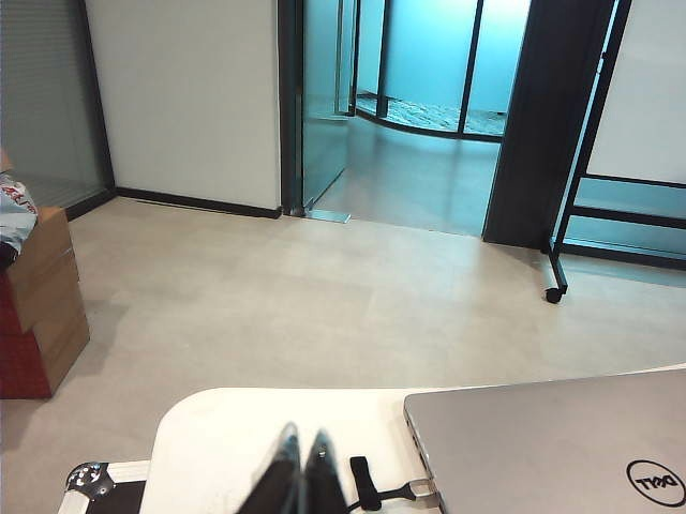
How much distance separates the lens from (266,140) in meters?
2.452

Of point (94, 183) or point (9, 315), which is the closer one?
point (9, 315)

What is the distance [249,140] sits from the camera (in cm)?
247.3

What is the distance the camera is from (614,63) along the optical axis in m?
1.776

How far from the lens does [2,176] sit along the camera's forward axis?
123.2cm

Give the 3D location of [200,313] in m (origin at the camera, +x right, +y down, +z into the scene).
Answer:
(-0.553, 0.201, 1.785)

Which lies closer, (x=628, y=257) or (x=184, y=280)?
(x=184, y=280)

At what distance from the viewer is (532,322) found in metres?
1.838

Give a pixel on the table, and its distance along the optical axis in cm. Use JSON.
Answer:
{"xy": [237, 434], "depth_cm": 40.1}

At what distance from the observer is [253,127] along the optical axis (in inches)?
95.77

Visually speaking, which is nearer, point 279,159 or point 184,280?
point 184,280

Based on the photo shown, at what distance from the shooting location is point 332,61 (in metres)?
2.785

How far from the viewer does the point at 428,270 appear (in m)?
2.180

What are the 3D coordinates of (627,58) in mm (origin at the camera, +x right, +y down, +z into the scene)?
(990, -720, 1756)

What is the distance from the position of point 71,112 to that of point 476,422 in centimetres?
262.6

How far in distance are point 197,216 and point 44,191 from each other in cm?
70.0

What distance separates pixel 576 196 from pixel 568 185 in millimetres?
70

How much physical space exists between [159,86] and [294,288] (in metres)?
1.318
